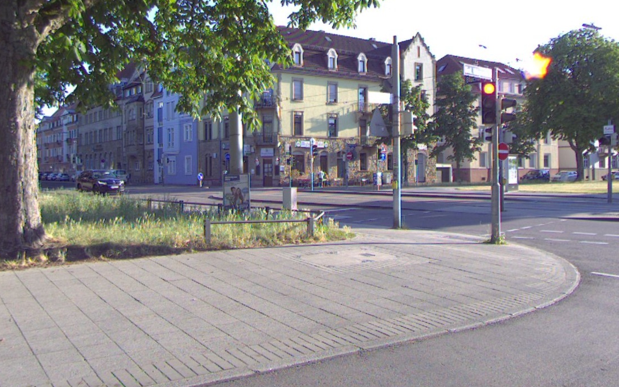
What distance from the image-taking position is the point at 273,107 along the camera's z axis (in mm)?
54344

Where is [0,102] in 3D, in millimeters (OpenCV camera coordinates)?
(-4253, -1203, 7200)

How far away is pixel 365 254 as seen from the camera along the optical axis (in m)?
8.45

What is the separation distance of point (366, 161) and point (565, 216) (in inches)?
1843

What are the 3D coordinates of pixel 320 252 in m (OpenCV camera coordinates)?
(0.15, 0.86, 8.56)

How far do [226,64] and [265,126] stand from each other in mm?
45555

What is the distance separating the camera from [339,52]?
61.3 m

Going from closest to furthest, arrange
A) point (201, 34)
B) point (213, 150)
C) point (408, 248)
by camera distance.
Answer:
point (408, 248) < point (201, 34) < point (213, 150)

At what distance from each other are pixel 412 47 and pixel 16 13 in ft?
207

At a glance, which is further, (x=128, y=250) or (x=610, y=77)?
(x=610, y=77)

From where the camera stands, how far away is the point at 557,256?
935cm

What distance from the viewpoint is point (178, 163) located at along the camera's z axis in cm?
6848

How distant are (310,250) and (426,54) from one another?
63.3m

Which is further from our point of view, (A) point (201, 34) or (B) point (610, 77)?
(B) point (610, 77)

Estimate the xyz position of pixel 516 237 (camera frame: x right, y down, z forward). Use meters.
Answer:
(4.30, 0.87, 12.02)

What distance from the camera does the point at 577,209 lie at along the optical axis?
1720 cm

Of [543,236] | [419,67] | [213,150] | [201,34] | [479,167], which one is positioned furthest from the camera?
[479,167]

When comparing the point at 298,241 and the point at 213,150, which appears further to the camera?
the point at 213,150

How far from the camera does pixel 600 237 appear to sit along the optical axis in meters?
12.0

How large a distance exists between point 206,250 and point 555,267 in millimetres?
5068

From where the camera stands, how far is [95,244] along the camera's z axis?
26.0ft

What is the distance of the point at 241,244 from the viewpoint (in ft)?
29.4

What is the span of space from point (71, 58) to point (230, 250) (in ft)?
13.0
